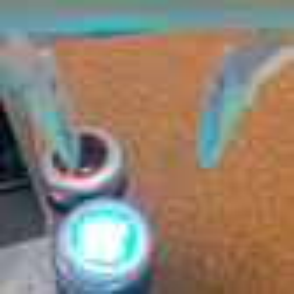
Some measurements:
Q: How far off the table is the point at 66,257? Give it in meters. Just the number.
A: 0.043
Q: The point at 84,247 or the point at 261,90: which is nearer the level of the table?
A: point at 261,90
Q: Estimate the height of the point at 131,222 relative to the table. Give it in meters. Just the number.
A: 0.041
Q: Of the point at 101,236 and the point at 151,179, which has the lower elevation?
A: point at 151,179
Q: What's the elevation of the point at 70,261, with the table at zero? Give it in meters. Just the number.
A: 0.043
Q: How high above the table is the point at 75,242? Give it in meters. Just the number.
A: 0.044
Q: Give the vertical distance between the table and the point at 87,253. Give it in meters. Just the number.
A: 0.044
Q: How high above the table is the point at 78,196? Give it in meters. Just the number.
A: 0.029
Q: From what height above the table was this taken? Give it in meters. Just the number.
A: 0.264
